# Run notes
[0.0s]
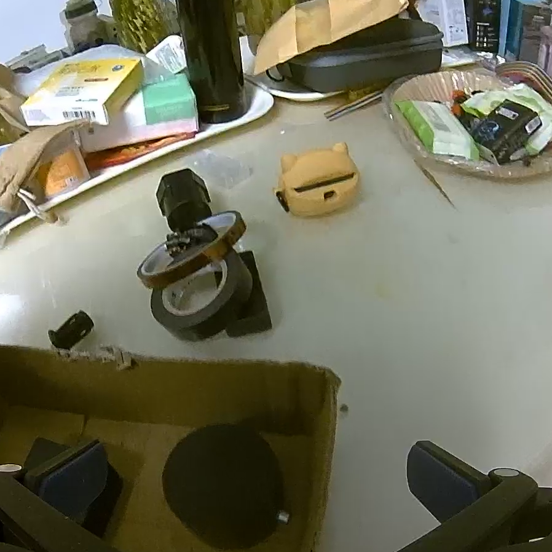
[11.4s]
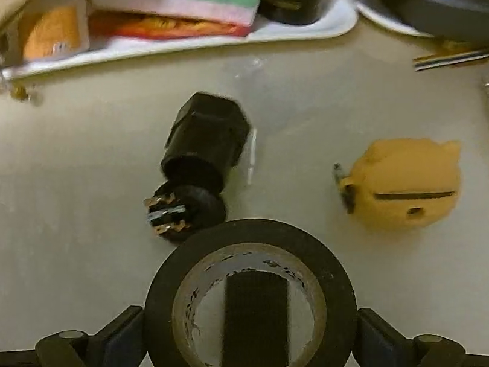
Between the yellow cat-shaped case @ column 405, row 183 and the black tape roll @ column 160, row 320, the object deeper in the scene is the yellow cat-shaped case.
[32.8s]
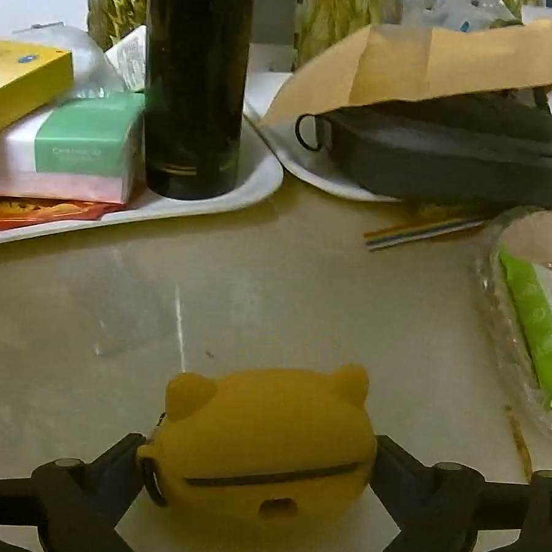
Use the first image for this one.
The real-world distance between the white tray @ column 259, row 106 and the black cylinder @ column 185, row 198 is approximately 0.223 m.
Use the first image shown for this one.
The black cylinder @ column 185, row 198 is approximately 0.044 m in width.
